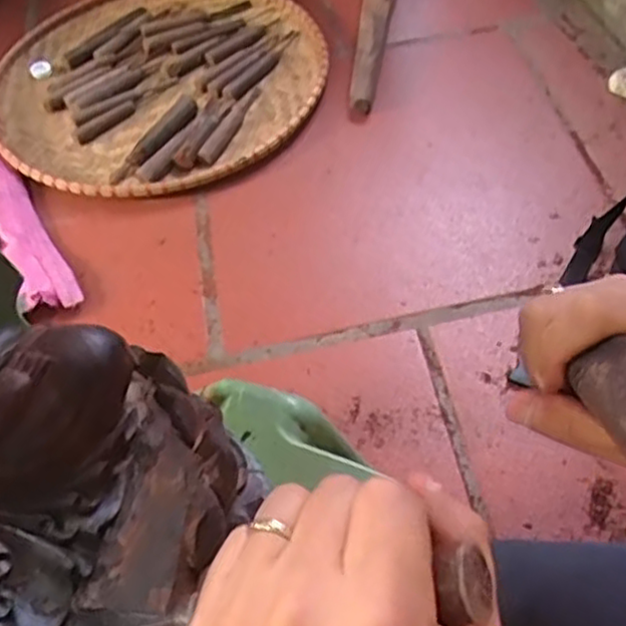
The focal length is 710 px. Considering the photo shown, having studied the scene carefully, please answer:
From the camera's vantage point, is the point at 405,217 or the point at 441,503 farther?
the point at 405,217

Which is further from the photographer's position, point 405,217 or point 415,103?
point 415,103

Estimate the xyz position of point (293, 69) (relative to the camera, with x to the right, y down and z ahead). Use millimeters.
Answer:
(-28, -351, 1011)

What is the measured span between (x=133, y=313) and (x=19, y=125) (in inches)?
15.10

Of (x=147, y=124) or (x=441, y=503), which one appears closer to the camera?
(x=441, y=503)

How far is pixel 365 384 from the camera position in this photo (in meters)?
0.747

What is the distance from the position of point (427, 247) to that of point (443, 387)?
7.15 inches

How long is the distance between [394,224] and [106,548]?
62.0cm

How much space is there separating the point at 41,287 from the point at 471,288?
48.6cm

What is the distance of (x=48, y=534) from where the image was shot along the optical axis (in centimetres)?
29.3

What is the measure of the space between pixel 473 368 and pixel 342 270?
19.3 centimetres

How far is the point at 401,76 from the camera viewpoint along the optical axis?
3.214 feet

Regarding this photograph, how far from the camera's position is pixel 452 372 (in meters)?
0.742

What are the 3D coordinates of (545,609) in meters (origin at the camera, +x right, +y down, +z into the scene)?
(0.131, 0.166, 0.409)

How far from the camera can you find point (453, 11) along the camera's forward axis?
102.9 centimetres

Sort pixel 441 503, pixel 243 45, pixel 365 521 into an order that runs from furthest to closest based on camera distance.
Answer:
pixel 243 45 > pixel 441 503 > pixel 365 521

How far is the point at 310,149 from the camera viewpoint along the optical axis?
927 mm

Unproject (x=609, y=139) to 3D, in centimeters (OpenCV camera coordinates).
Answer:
(38.2, -22.3, 88.9)

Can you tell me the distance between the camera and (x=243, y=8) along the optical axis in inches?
43.32

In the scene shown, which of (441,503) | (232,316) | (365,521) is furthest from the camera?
(232,316)

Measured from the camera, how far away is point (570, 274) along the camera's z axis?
2.650 ft

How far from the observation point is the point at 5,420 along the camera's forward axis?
0.287 m

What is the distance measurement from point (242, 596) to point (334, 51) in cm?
92.1
